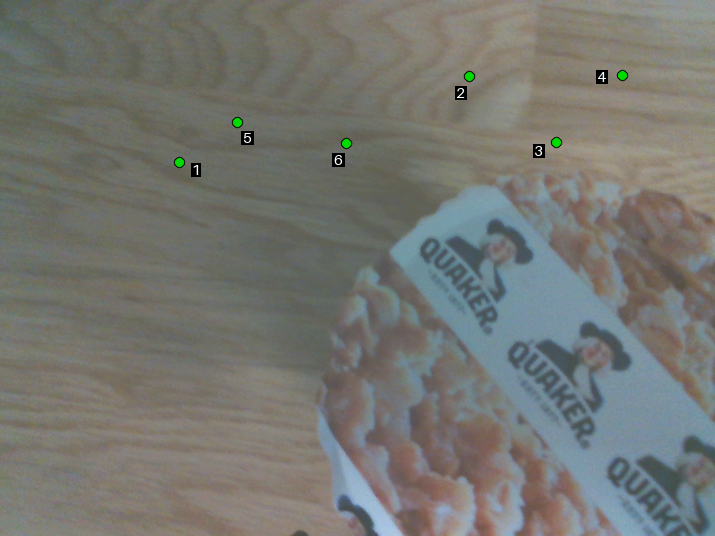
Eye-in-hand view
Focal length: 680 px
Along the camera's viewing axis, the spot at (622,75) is 0.253 m out.
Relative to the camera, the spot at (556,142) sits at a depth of 0.247 m.
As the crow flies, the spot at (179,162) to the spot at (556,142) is 0.138 m.
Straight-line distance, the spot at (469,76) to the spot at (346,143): 0.053 m.
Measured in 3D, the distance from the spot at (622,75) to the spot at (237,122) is 0.144 m.
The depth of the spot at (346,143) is 0.251 m.
